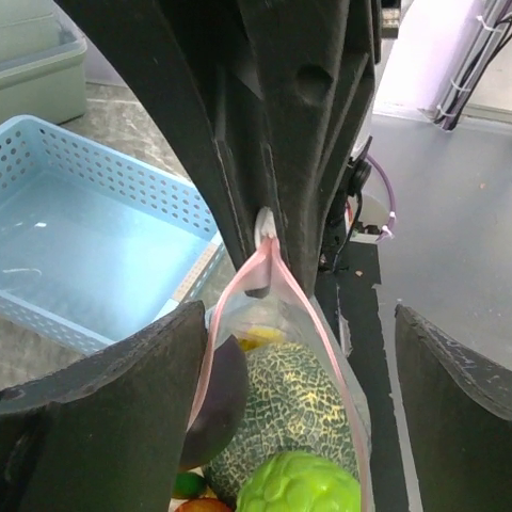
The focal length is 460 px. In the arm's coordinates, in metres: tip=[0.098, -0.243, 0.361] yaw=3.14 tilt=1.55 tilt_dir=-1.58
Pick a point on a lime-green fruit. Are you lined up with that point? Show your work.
Lime-green fruit: pixel (298, 484)
Going straight down, the gripper lands at: (298, 312)
Error right in the picture ≈ 0.017 m
Error up in the picture ≈ -0.029 m
Picture right, in the arm's axes = (cos(yaw), sin(yaw)) = (cos(3.14), sin(3.14)) = (-1.000, 0.002)
Picture up, in the arm's axes = (-sin(yaw), cos(yaw)) = (-0.002, -1.000)
Move = error right × picture right + error up × picture up = 0.017 × (-1.000, 0.002) + (-0.029) × (-0.002, -1.000) = (-0.017, 0.029) m
Goal = tip + move = (0.098, -0.243) + (-0.017, 0.029) = (0.081, -0.214) m
Length of the move = √((-0.017)² + 0.029²) = 0.034 m
Lined up (within 0.02 m)? 0.034 ≥ 0.02, so no
